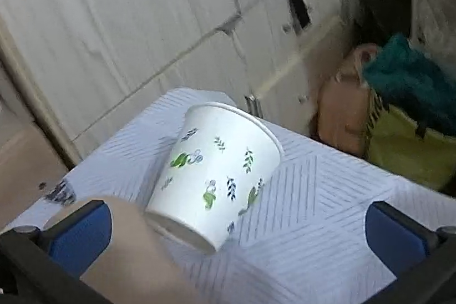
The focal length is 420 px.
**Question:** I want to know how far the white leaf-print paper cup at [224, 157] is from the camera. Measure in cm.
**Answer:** 24.8 centimeters

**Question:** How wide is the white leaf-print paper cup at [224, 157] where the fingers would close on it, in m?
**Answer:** 0.061 meters

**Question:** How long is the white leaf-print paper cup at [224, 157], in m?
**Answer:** 0.089 meters

